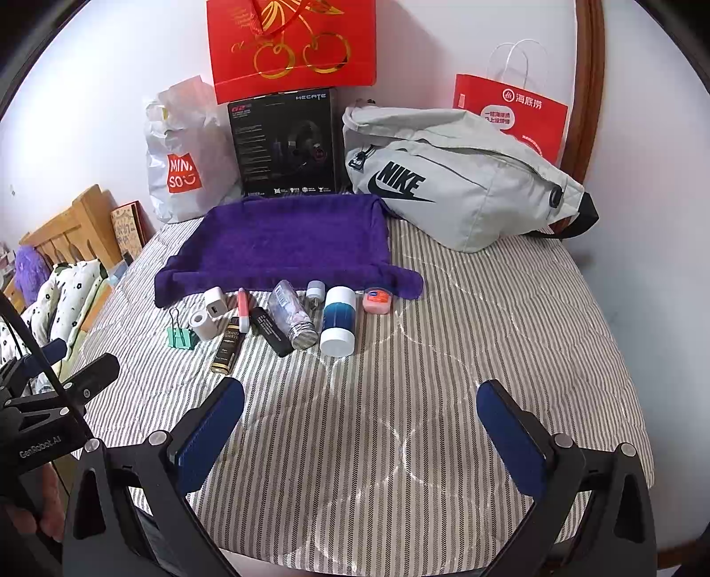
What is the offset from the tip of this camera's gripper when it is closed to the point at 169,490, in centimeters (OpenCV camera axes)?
(-4.8, 1.0, -8.7)

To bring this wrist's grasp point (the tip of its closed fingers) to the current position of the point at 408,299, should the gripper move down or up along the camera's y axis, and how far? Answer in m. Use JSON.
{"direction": "up", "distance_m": 0.040}

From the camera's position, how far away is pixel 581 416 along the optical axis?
0.708 feet

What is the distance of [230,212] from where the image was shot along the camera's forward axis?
0.471m

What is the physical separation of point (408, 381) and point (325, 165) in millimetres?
435

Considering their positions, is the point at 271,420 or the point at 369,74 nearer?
the point at 271,420

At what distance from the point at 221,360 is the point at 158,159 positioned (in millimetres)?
480

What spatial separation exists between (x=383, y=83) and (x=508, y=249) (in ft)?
1.361

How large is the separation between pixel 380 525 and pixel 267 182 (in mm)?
606

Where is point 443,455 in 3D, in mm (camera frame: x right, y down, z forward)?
(76, 140, 213)

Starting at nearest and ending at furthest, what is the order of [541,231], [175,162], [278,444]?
[278,444], [175,162], [541,231]

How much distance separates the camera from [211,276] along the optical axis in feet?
1.106

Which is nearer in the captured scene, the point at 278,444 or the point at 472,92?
the point at 278,444

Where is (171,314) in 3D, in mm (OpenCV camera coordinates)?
(-282, 18, 338)

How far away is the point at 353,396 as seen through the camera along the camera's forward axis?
257 millimetres

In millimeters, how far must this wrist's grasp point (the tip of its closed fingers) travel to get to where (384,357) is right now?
164

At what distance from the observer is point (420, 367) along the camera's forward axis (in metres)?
0.279

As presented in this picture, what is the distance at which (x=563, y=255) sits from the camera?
0.415 metres

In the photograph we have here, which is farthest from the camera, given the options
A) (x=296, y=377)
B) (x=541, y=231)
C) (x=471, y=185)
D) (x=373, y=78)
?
(x=541, y=231)

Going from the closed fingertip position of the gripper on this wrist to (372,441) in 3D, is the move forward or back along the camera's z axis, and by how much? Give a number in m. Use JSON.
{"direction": "forward", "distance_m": 0.098}

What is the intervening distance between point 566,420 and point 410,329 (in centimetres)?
21.8

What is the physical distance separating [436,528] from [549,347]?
0.251 m

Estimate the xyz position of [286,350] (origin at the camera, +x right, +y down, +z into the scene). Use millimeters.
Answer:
(-81, 54, 289)

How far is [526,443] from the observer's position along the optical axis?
0.065 metres

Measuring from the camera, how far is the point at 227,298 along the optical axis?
0.355 metres

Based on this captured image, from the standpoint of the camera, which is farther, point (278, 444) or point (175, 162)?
point (175, 162)

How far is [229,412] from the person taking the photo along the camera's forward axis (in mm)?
91
